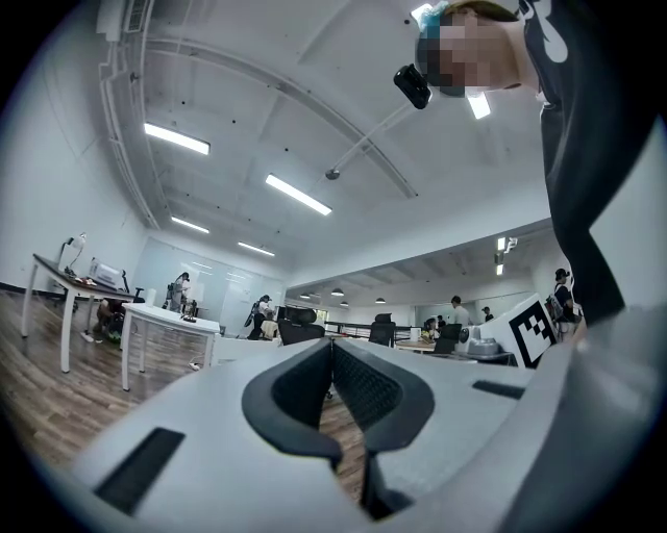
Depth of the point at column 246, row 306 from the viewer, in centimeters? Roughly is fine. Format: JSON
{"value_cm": 532}
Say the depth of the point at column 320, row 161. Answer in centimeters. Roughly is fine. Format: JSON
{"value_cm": 268}
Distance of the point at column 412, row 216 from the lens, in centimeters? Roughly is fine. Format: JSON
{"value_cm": 280}
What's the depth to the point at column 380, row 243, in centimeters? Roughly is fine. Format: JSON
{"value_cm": 329}
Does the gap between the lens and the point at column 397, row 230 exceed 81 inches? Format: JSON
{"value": true}
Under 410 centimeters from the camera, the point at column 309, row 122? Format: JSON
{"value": true}
